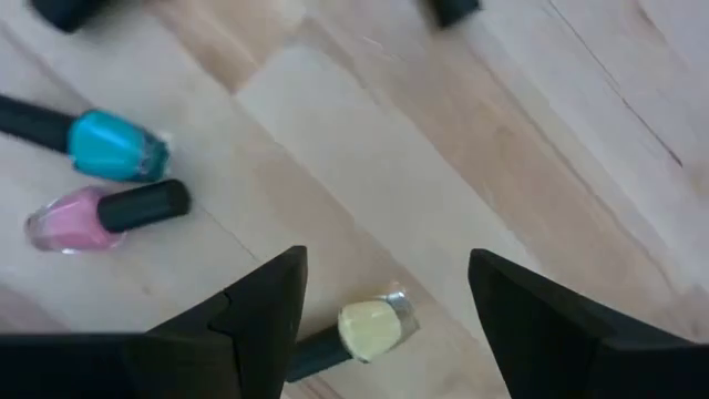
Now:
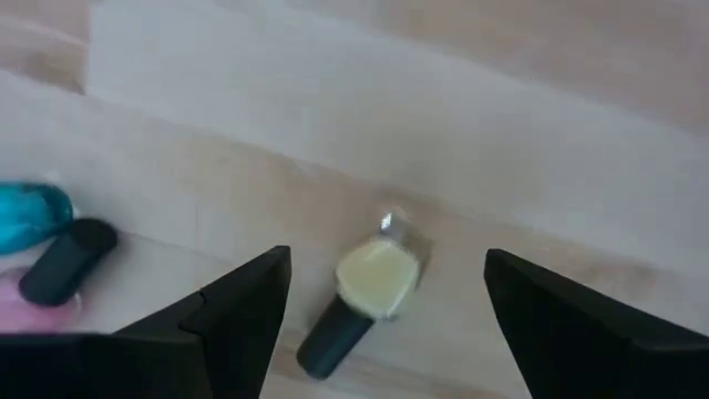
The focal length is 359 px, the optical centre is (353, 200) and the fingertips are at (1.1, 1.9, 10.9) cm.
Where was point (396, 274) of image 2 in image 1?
[384, 334]
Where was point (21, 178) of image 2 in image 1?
[142, 125]
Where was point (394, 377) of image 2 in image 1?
out of view
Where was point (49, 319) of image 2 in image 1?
[99, 239]
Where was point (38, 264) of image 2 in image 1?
[119, 195]
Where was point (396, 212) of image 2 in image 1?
[400, 288]
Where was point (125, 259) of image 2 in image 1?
[184, 222]
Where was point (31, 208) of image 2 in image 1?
[145, 155]
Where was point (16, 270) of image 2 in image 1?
[97, 189]
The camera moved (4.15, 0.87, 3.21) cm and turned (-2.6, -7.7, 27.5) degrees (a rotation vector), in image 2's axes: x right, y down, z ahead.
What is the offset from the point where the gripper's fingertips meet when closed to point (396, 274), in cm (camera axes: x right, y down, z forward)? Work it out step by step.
In image 1: (384, 334)
Lens distortion: small
Corrected for the turn = (384, 334) rotated by (2.6, 7.7, -27.5) degrees = (487, 279)
Disparity in x = 487 - 396 = 91 px
Pixels from centre = 487 - 353 = 134 px
Depth = (focal length × move right - pixels from centre × move ahead) / disparity = (359 × 4.15 - 134 × 3.21) / 91 = (1489.85 - 430.14) / 91 = 1059.71 / 91 = 11.6 cm
Right of the camera = (x - centre x) × depth / focal length = (396 - 353) × 11.6 / 359 = 1.4 cm
Down from the camera = (y - centre y) × depth / focal length = (274 - 200) × 11.6 / 359 = 2.4 cm
Offset = (right, down, depth) - fingertips = (1.4, 2.4, 11.6) - (1.1, 1.9, 10.9) = (0.3, 0.5, 0.7) cm
Between the fingers? yes
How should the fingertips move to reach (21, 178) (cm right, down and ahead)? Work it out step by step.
In image 1: (142, 125)
Lens distortion: small
Corrected for the turn = (142, 125) rotated by (2.6, 7.7, -27.5) degrees = (187, 203)
Disparity in x = 187 - 21 = 166 px
Pixels from centre = 187 - 353 = -166 px
Depth = (focal length × move right - pixels from centre × move ahead) / disparity = (359 × 4.15 - (-166) × 3.21) / 166 = (1489.85 - (-532.86)) / 166 = 2022.71 / 166 = 12.2 cm
Right of the camera ≈ -11.5 cm
Down from the camera ≈ -0.8 cm
Offset = (right, down, depth) - fingertips = (-11.5, -0.8, 12.2) - (1.1, 1.9, 10.9) = (-12.6, -2.7, 1.3) cm
Between the fingers? no
